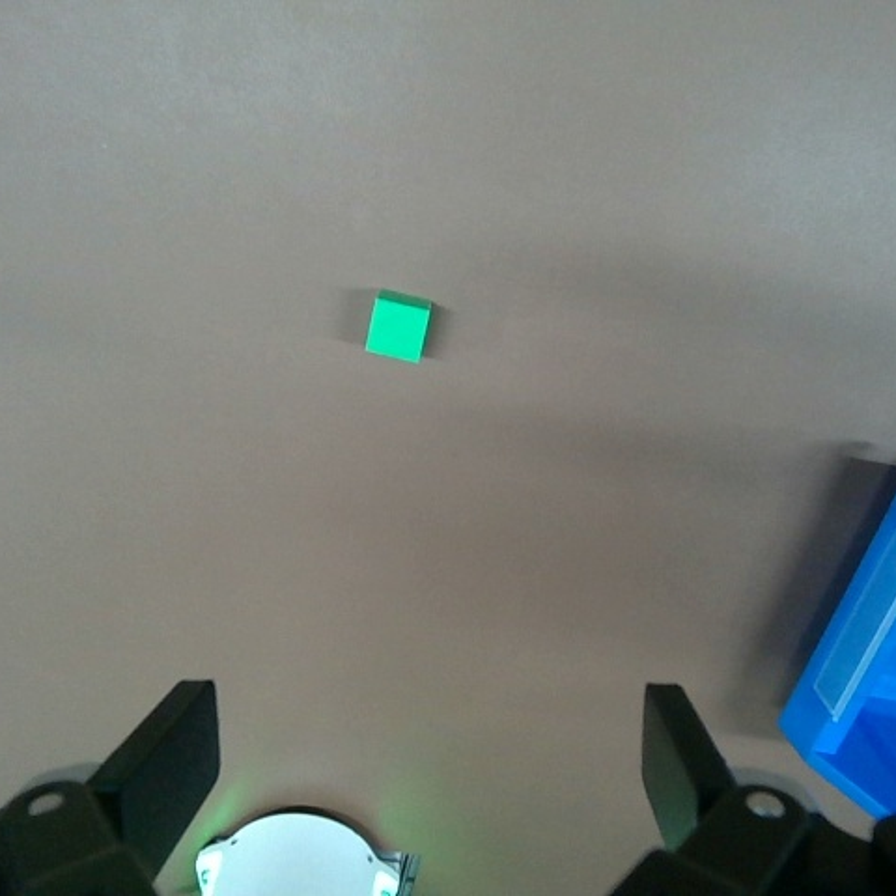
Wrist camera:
Sideways, where's the small bright green cube seen at [400, 322] compared to the fingertips in centimeters?
3.8 left

Would a 20cm advance of the TCP along its approach vector fall short of the small bright green cube seen at [400, 322]?
yes

